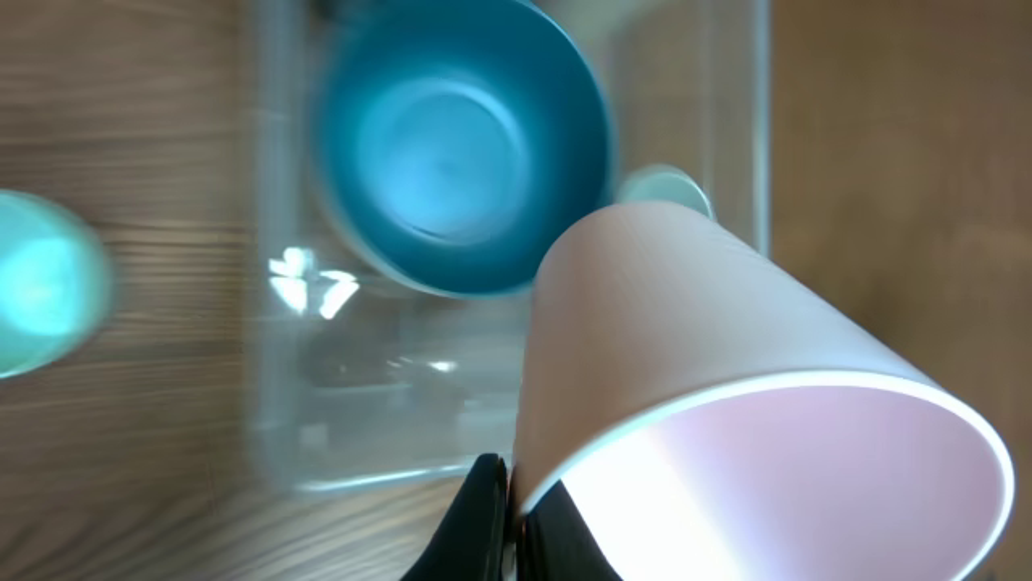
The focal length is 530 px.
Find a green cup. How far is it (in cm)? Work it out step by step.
Pixel: (55, 267)
Edges: (56, 205), (56, 359)
Apparent size = 359 - 205 = 154 px
Real size ≈ 8.3 cm
Depth = focal length * real size / apparent size = 530 * 8.3 / 154 = 28.6 cm
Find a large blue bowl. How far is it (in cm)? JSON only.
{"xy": [463, 129], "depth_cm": 34.2}
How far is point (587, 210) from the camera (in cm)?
30.7
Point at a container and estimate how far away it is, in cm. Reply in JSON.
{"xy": [384, 363], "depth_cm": 35.3}
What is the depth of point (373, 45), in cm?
28.7
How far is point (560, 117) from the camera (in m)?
0.33
